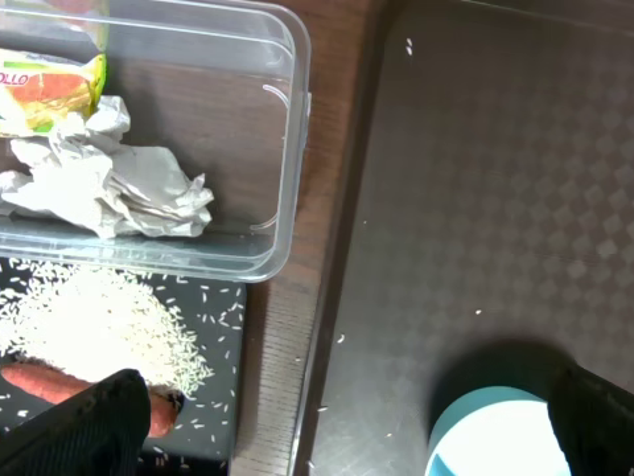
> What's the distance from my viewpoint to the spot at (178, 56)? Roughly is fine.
Its depth is about 30 cm.
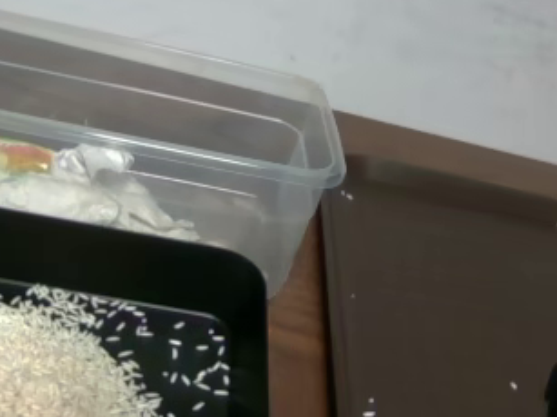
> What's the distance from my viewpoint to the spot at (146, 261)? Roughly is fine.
Its depth is about 32 cm.
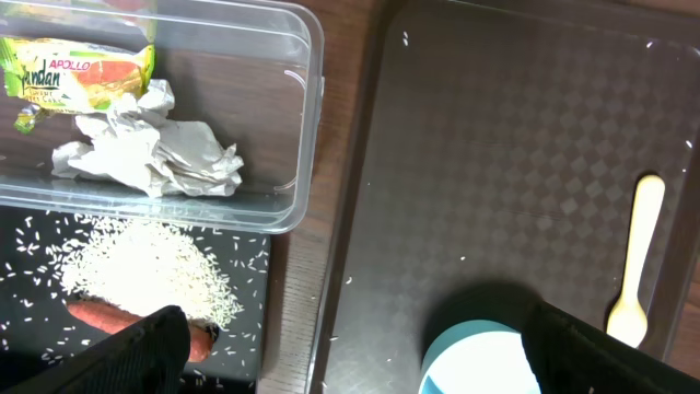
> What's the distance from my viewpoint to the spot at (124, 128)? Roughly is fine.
Its depth is about 25 cm.
